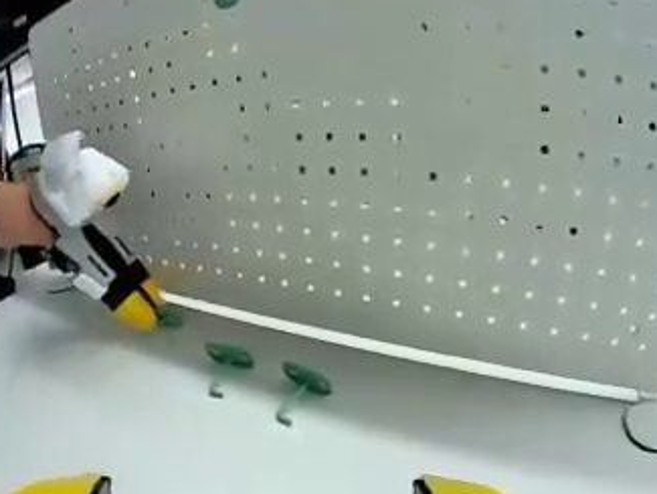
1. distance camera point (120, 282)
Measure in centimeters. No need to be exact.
about 36cm
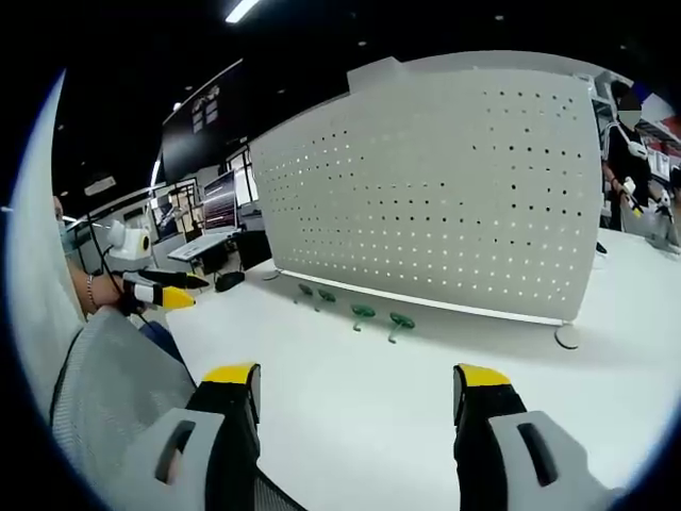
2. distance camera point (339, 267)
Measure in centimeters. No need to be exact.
about 47cm
